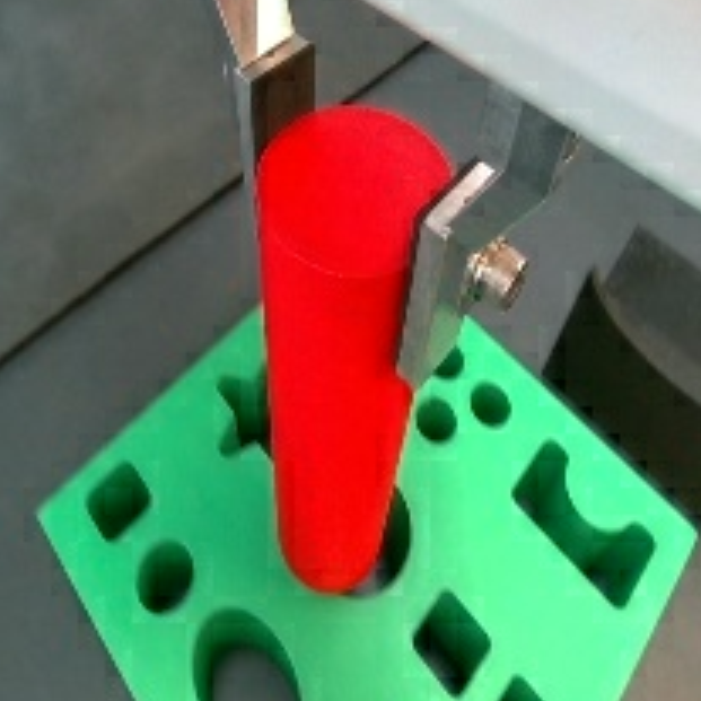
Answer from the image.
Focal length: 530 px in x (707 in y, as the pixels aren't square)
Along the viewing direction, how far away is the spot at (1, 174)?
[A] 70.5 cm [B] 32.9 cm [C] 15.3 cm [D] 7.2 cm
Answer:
[B] 32.9 cm
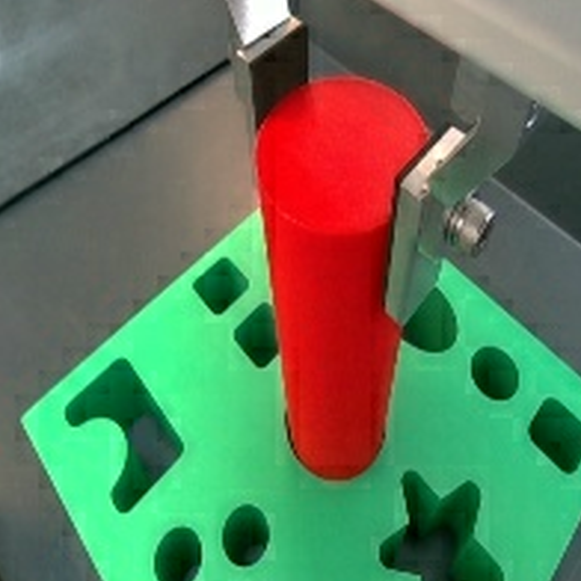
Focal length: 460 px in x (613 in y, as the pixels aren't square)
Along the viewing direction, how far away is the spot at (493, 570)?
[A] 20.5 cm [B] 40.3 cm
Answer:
[A] 20.5 cm
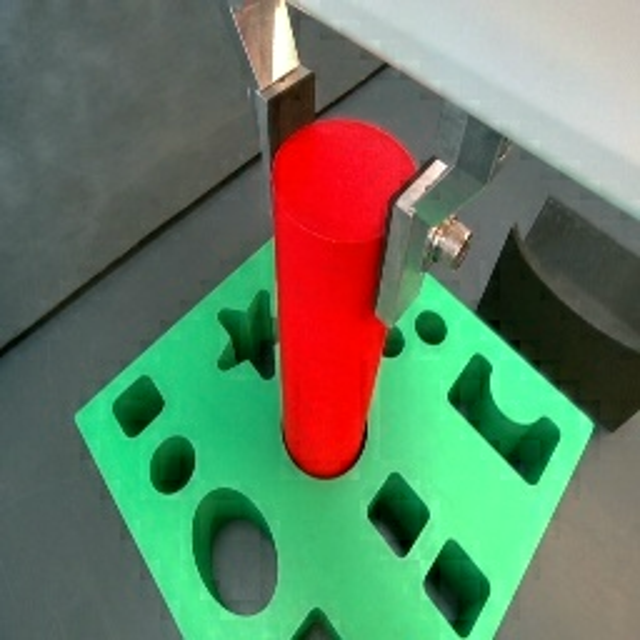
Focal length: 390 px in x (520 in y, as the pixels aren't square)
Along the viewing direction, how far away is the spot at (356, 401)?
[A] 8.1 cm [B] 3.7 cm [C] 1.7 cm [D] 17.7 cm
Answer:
[D] 17.7 cm
